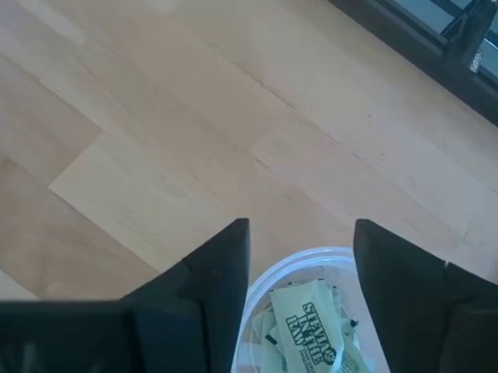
How far should I advance the hand so its fingertips are level with the cup at <260, 288>? Round it. Spell it out.
Answer: Three centimetres.
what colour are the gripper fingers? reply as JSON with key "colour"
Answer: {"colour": "black"}
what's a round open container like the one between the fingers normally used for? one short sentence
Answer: It's normally used to hold small items, food or drink.
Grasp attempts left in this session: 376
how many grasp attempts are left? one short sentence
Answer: There are 376 grasp attempts left.
In the picture from the camera on the wrist, what's the up/down difference between the cup at <260, 288> and the gripper's direction line? Round it. Spell it out.
Answer: Down by four centimetres.
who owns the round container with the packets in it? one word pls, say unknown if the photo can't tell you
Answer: Unknown
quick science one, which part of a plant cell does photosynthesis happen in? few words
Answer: In the chloroplasts
